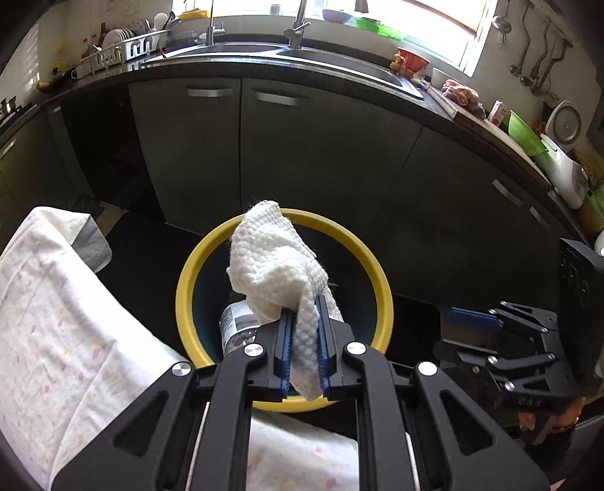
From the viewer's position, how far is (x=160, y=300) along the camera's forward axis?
774mm

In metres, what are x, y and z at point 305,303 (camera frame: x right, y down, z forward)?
(0.002, 0.023, 0.099)

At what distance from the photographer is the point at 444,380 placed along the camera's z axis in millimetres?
55

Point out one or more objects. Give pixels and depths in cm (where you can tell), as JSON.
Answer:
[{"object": "crumpled paper towel", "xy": [278, 265], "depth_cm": 10.4}, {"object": "cloth-covered worktop", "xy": [56, 302]}, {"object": "yellow-rimmed bin", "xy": [381, 280], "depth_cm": 25.5}]

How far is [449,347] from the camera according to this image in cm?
13.4

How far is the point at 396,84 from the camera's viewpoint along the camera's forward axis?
0.507 m

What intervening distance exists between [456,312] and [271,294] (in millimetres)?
174

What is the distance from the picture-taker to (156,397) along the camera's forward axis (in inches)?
1.94

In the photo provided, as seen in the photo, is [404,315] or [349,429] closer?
[349,429]

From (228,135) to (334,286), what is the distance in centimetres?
45.6

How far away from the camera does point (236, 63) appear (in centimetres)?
36.2

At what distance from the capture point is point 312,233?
301mm

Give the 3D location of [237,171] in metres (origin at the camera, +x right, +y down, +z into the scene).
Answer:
(-0.176, -0.219, 0.614)

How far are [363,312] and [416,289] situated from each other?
27.94 inches

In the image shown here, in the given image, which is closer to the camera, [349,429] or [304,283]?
[304,283]

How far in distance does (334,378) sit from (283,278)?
0.049m

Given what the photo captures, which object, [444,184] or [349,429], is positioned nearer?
[444,184]

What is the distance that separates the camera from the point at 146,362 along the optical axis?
128mm
